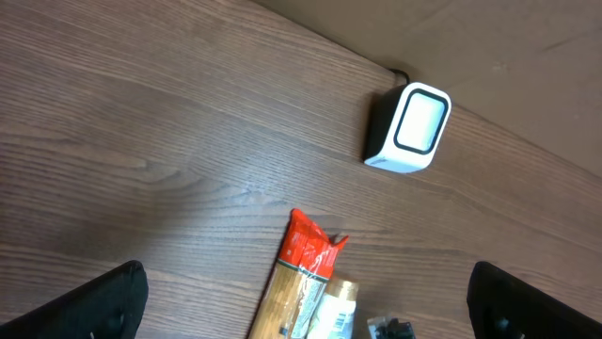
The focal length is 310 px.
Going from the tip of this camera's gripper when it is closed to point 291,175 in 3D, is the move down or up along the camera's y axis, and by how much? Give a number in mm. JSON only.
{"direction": "up", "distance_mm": 27}

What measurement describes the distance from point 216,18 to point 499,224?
0.620m

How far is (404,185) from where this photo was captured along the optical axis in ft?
1.686

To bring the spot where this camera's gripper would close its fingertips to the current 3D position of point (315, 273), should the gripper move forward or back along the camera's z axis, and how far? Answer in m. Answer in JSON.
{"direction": "forward", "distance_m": 0.303}

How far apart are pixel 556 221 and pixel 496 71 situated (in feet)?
1.437

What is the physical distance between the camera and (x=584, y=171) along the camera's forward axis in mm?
711

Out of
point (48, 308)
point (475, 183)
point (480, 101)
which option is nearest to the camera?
point (48, 308)

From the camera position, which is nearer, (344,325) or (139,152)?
(139,152)

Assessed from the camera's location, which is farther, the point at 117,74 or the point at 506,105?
the point at 506,105

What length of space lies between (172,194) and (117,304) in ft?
1.036

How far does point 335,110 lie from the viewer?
470 mm

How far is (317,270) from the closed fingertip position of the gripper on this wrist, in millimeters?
319

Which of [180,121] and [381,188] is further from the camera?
[381,188]

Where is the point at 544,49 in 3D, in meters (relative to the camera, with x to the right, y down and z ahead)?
(0.303, -0.152, 0.378)

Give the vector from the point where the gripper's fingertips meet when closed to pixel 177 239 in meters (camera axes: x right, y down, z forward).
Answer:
(-0.154, 0.052, 0.283)

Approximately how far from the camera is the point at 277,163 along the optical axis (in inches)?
16.97

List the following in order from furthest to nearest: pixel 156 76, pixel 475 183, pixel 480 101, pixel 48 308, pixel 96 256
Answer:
pixel 475 183 > pixel 480 101 > pixel 156 76 > pixel 96 256 > pixel 48 308

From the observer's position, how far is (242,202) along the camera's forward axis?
1.348ft

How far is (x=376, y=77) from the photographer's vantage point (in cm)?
50.2

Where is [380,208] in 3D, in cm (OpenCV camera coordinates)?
(12.6, 6.1, 49.3)

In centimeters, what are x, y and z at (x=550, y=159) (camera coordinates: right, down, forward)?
(54.9, -2.5, 66.7)

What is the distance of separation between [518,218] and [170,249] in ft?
2.142

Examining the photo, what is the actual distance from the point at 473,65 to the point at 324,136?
0.791 feet

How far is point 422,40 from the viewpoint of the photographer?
42.2 cm

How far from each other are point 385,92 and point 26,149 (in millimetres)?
483

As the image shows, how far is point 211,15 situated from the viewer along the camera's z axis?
405 mm

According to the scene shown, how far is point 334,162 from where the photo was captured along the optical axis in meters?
0.465
